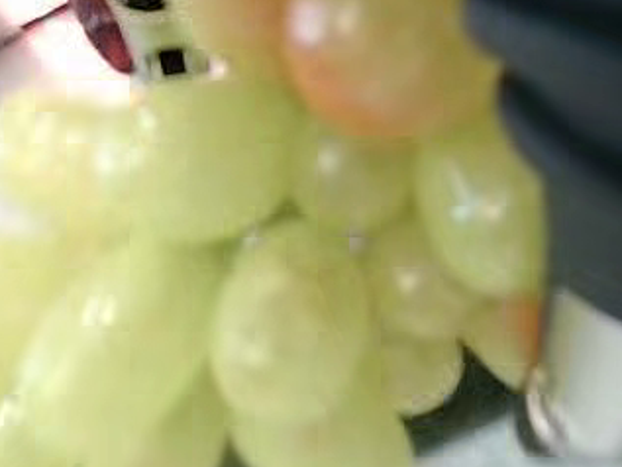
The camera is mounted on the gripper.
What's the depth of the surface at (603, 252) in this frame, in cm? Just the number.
6.1

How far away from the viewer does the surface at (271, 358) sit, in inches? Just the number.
2.8

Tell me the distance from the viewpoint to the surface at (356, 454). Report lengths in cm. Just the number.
8.2

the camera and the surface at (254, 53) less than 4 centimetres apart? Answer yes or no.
no

